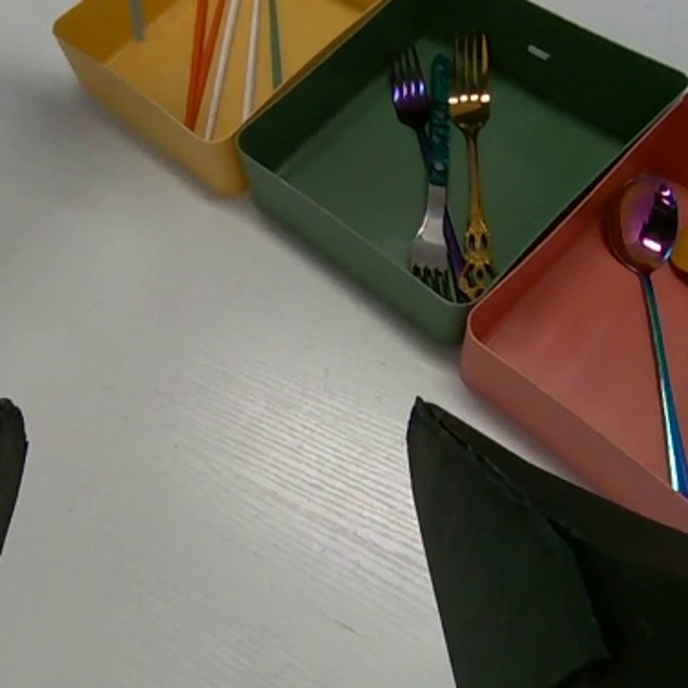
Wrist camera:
How far must you still advance to be level with the iridescent spoon located at (x=643, y=218), in cm? Leave out the unit.
23.6

How far does the hand need to go straight ahead to be even with the dark green tray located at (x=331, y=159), in cm? Leave out the unit.
32.8

The iridescent spoon located at (x=643, y=218) is on the left or the right of the end effector?
right

need to line the fingers up with the dark green tray, which way, left or right?
right

